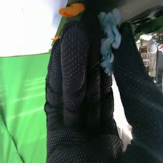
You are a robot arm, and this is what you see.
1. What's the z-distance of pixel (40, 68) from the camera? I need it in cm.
About 109.9 cm.
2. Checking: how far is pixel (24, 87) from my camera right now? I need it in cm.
Close to 103.0 cm.
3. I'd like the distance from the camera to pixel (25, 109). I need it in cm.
Looks like 103.9 cm.
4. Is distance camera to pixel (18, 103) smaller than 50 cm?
no
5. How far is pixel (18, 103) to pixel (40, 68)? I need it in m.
Straight line: 0.350 m.
